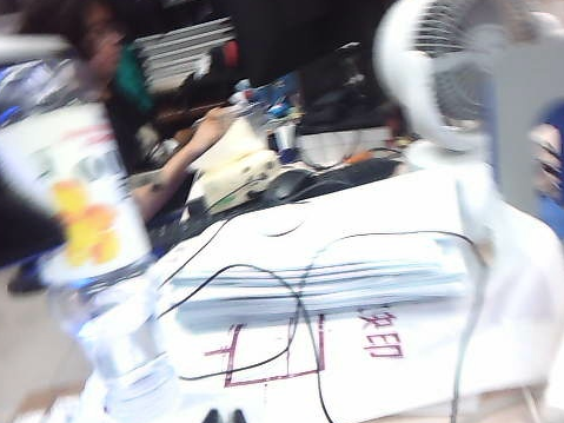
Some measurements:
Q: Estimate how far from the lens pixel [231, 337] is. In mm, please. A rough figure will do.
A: Approximately 550 mm
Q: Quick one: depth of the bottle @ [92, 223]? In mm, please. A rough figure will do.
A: Approximately 267 mm
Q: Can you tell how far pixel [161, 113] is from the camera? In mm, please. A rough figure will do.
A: Approximately 2824 mm
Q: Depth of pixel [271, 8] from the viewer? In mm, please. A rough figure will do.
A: Approximately 899 mm
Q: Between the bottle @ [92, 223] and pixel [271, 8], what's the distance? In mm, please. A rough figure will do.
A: Approximately 724 mm
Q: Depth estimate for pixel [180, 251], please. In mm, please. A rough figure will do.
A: Approximately 666 mm
